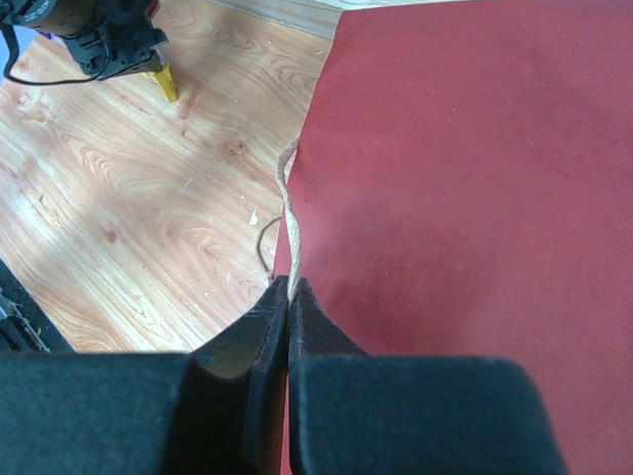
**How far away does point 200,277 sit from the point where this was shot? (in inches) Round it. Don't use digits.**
sixteen inches

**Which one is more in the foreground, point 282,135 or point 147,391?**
point 147,391

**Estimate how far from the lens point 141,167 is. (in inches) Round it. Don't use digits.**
eighteen inches

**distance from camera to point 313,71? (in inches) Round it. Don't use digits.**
sixteen inches

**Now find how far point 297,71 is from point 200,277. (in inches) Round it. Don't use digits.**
nine inches

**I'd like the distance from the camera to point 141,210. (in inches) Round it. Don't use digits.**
seventeen inches

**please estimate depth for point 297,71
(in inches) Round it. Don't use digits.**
seventeen inches

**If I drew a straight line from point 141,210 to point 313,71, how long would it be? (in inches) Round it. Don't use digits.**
nine inches

